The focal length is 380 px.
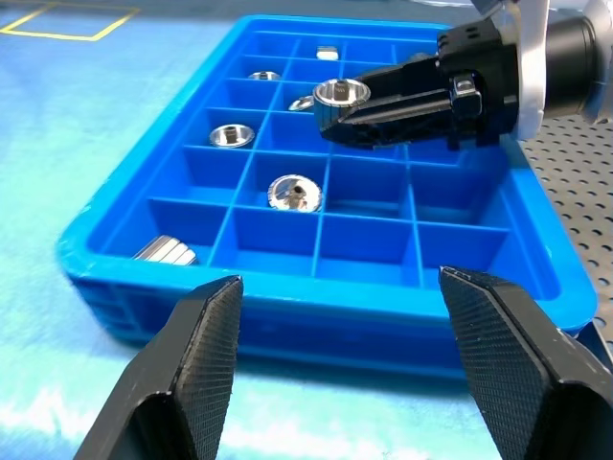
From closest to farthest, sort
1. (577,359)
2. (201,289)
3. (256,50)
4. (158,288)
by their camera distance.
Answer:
1. (577,359)
2. (201,289)
3. (158,288)
4. (256,50)

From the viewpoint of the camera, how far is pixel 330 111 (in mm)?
209

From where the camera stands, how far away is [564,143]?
331mm

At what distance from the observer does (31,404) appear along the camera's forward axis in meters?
0.17

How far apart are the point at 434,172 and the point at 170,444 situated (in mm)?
210

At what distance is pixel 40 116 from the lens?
343 mm

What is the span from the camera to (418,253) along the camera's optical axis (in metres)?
0.18

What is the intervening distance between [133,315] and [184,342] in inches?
4.18

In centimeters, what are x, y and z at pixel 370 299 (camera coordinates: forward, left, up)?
(14.0, -2.3, -2.5)

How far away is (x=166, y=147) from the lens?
0.22m

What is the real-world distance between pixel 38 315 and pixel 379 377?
178 millimetres

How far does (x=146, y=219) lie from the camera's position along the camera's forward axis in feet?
0.67

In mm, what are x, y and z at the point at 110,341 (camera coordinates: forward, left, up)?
(186, 98, -55)

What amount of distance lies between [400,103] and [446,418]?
153 mm

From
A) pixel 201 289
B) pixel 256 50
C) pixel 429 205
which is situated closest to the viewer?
pixel 201 289

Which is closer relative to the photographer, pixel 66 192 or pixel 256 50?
pixel 66 192

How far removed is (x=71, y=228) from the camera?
0.16 meters

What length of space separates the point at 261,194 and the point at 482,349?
0.19 meters

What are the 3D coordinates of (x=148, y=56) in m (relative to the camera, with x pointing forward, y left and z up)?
(0.446, 0.189, 0.210)

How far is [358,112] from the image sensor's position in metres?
0.20

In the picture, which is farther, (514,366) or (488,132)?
(488,132)

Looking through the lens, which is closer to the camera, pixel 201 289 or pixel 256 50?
pixel 201 289
